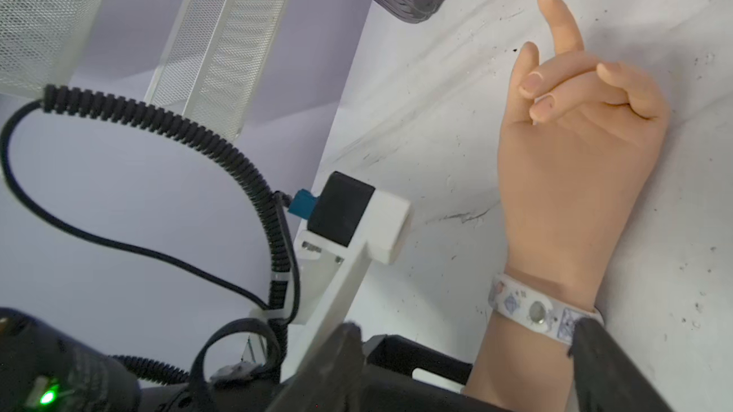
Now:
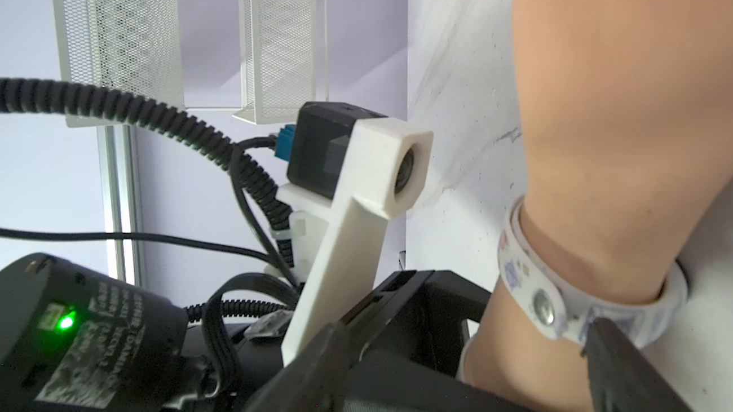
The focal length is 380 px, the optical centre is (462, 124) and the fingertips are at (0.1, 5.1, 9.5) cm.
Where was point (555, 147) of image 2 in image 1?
[532, 222]
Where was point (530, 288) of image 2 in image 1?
[527, 305]
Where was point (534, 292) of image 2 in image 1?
[530, 306]
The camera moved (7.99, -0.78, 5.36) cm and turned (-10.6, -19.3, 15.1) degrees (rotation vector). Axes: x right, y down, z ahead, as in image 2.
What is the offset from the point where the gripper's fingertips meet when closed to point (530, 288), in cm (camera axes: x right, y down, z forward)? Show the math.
Same point in image 1: (527, 305)
Lens distortion: small
With the camera's turn undone = (527, 305) rotated by (10.6, 19.3, -15.1) degrees = (703, 202)
Parallax in x = 703 - 530 = 173 px
Pixels from centre = 703 - 462 = 241 px
Depth = (focal length * move right - pixels from centre * move ahead) / parallax = (380 * 7.99 - 241 * 5.36) / 173 = (3036.2 - 1291.76) / 173 = 1744.44 / 173 = 10.1 cm
Right of the camera ≈ 1.8 cm
Down from the camera ≈ 4.1 cm
Offset = (right, down, depth) - fingertips = (1.8, 4.1, 10.1) - (0.1, 5.1, 9.5) = (1.7, -1.0, 0.6) cm
Between the fingers? maybe
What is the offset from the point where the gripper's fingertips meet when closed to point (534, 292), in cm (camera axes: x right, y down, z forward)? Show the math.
Same point in image 1: (530, 306)
Lens distortion: small
With the camera's turn undone = (530, 306) rotated by (10.6, 19.3, -15.1) degrees = (707, 203)
Parallax in x = 707 - 534 = 173 px
Pixels from centre = 707 - 462 = 245 px
Depth = (focal length * move right - pixels from centre * move ahead) / parallax = (380 * 7.99 - 245 * 5.36) / 173 = (3036.2 - 1313.2) / 173 = 1723 / 173 = 10.0 cm
Right of the camera ≈ 1.9 cm
Down from the camera ≈ 4.1 cm
Offset = (right, down, depth) - fingertips = (1.9, 4.1, 10.0) - (0.1, 5.1, 9.5) = (1.8, -1.0, 0.5) cm
Between the fingers? maybe
